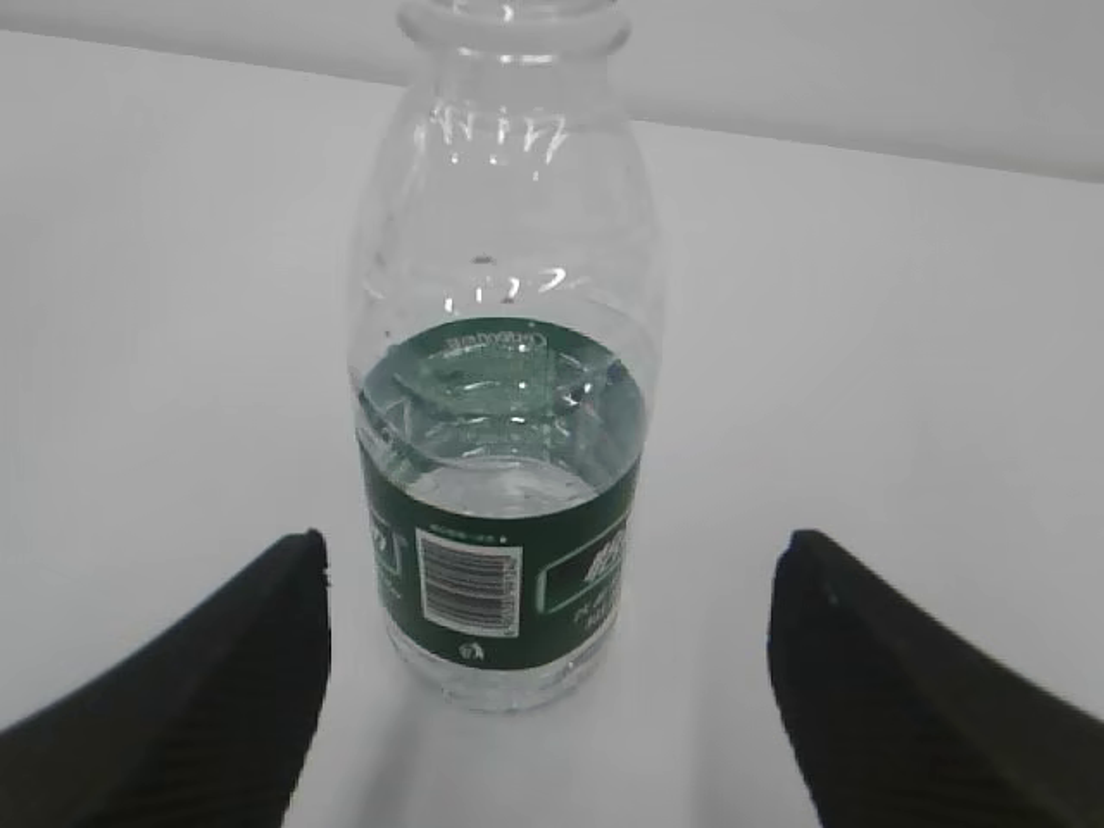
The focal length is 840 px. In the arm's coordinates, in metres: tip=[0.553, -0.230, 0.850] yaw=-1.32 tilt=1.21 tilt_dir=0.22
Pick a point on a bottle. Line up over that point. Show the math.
Bottle: pixel (508, 280)
Going straight down, the gripper lands at: (511, 799)
Gap right in the picture ≈ -0.002 m
Gap up in the picture ≈ 0.200 m
Picture right, in the arm's axes = (cos(yaw), sin(yaw)) = (cos(-1.32), sin(-1.32)) = (0.248, -0.969)
Picture up, in the arm's axes = (-sin(yaw), cos(yaw)) = (0.969, 0.248)
Move = gap right · picture right + gap up · picture up = -0.002 · (0.248, -0.969) + 0.200 · (0.969, 0.248) = (0.193, 0.052) m
Target = tip + move = (0.553, -0.230) + (0.193, 0.052) = (0.746, -0.178) m
Length of the move = √(0.193² + 0.052²) = 0.200 m
Lined up already (within 0.02 m)? 0.200 ≥ 0.02, so no
